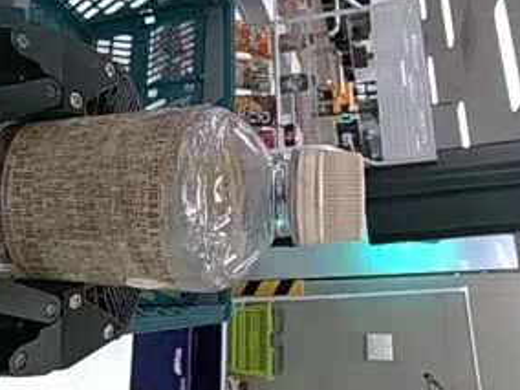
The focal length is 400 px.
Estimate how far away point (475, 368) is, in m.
1.758
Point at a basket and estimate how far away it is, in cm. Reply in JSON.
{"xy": [257, 326], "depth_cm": 188.0}
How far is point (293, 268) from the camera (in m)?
2.225
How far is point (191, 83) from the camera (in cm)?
54.4
